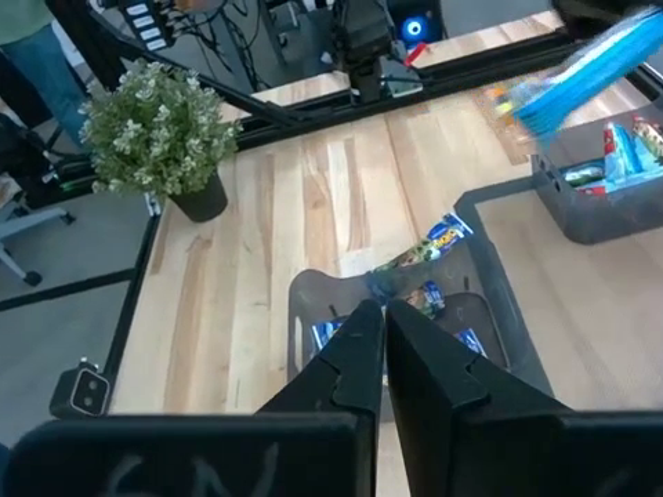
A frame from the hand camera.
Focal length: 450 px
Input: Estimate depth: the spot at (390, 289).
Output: 486 millimeters.
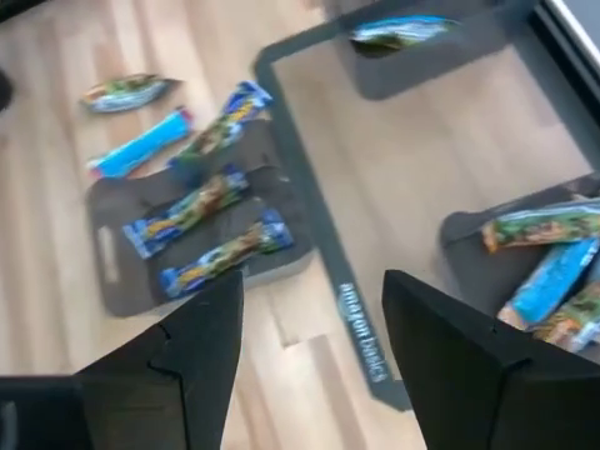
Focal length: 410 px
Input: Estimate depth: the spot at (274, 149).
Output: 446 millimeters.
